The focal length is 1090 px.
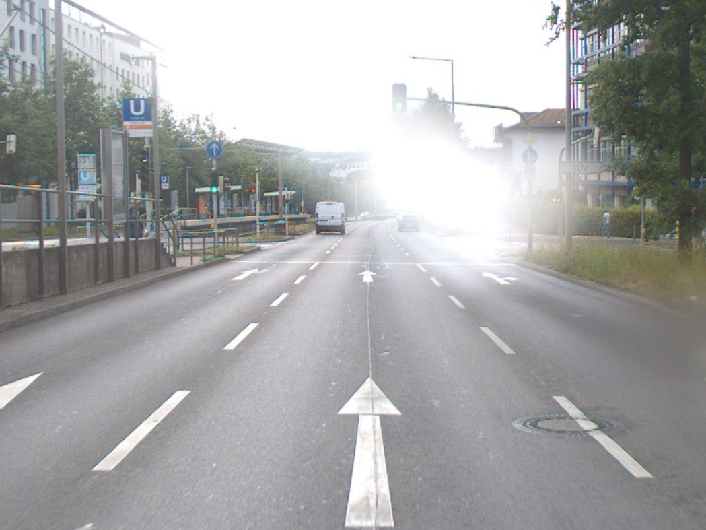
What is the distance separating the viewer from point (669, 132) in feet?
68.8

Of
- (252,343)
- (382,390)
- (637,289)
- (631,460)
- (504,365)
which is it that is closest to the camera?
(631,460)

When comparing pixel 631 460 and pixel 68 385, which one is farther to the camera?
pixel 68 385

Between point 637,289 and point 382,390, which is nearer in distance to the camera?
point 382,390

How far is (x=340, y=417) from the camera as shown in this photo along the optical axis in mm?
8304

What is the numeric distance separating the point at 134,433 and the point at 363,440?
5.18 feet

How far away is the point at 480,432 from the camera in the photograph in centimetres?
775

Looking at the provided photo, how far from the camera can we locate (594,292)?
21293 mm

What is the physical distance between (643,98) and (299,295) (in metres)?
8.02

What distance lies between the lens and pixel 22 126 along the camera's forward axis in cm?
7826

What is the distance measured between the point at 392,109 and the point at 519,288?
18.6m

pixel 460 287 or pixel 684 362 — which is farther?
pixel 460 287

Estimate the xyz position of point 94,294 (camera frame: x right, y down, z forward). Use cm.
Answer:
(-433, 47, 1849)

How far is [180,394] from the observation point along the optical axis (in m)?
9.14

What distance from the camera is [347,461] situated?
266 inches

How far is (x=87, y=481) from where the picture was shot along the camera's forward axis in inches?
249

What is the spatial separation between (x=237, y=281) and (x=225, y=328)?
31.4 ft

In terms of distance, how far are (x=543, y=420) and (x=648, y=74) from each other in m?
13.4

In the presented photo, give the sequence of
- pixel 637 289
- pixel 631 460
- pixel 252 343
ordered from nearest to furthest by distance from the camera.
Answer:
pixel 631 460 → pixel 252 343 → pixel 637 289

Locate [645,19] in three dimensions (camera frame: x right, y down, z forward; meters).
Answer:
(6.00, -4.79, 21.93)

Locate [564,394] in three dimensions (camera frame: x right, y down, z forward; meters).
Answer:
(1.81, 1.06, 9.31)

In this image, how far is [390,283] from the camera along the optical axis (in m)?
23.4

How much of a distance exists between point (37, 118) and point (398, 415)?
73802 millimetres
